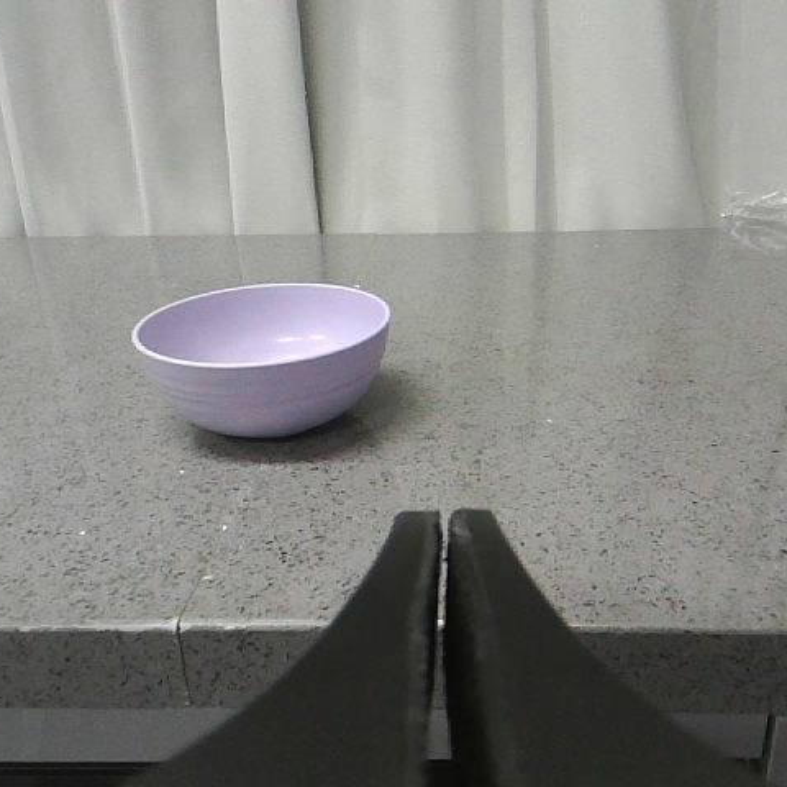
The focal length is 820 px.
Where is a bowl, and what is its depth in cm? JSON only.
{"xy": [220, 351], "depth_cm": 47.6}
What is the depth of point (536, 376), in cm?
50.4
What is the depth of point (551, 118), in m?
0.862
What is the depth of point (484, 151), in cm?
86.9
